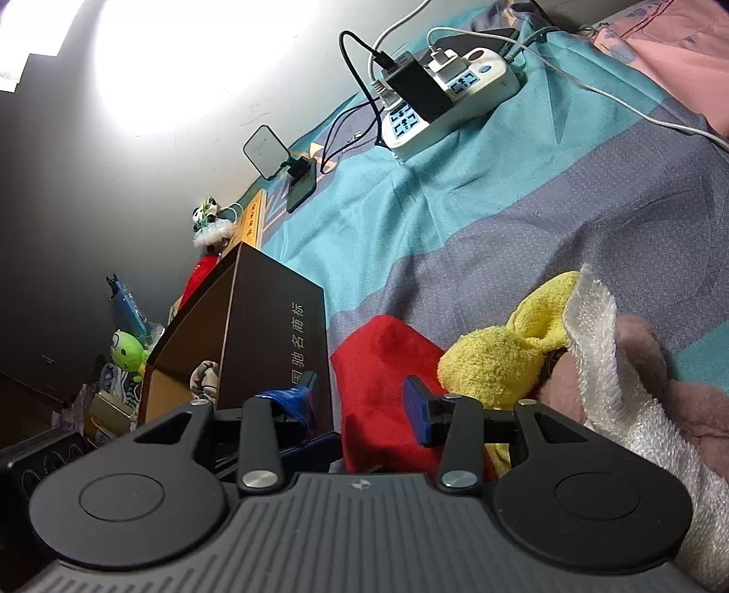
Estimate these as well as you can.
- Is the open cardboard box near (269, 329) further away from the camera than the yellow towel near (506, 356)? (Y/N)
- Y
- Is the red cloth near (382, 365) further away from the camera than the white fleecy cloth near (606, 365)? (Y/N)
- Y
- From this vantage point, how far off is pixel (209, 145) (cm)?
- That's 58.8 cm.
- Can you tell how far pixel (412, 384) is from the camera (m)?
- Somewhere near 0.120 m.
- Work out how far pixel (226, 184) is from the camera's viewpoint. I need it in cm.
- The depth is 66.6 cm.
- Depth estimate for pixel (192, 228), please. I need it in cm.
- Maybe 68.9 cm.
